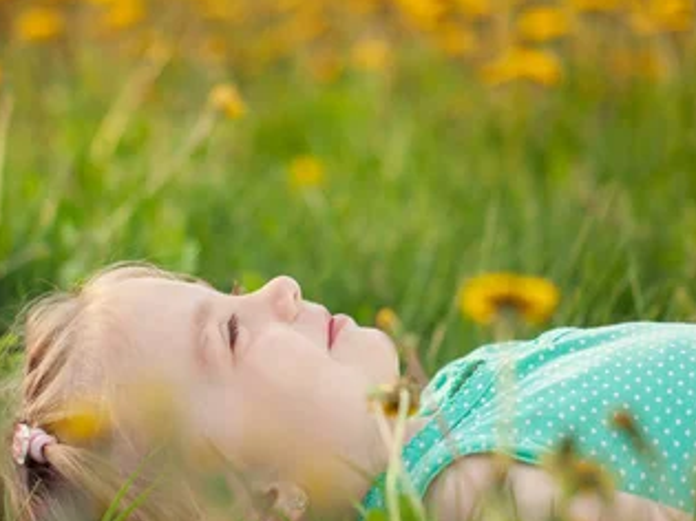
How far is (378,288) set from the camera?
2309mm

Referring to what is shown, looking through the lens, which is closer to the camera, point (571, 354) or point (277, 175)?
point (571, 354)

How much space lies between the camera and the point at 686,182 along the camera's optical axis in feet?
9.23

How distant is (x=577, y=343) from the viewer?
1.70 meters

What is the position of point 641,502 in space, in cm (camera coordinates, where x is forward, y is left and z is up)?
(133, -31, -26)

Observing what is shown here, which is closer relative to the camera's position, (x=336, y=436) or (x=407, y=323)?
(x=336, y=436)

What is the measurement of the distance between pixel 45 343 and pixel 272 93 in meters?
2.26

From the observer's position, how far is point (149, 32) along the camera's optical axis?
4.10 metres

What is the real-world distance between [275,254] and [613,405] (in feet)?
3.67

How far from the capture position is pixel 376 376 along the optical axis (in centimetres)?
154

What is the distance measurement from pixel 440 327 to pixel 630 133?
1.26 metres

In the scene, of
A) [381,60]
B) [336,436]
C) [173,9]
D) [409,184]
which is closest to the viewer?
[336,436]

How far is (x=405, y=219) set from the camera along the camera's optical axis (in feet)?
8.60

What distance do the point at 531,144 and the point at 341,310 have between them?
1.10 m

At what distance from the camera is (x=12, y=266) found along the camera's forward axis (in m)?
2.18

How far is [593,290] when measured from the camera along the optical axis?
221 cm

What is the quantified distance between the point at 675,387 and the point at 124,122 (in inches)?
73.0

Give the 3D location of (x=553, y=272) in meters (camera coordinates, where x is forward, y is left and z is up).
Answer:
(2.33, -0.38, -0.02)

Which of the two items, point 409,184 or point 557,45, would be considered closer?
point 409,184

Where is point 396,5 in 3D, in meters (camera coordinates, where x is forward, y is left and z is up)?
(4.18, -0.16, 0.85)

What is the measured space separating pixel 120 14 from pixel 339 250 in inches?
45.9

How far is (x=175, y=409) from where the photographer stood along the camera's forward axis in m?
1.44

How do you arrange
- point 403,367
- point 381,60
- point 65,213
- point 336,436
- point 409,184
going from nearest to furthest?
1. point 336,436
2. point 403,367
3. point 65,213
4. point 409,184
5. point 381,60
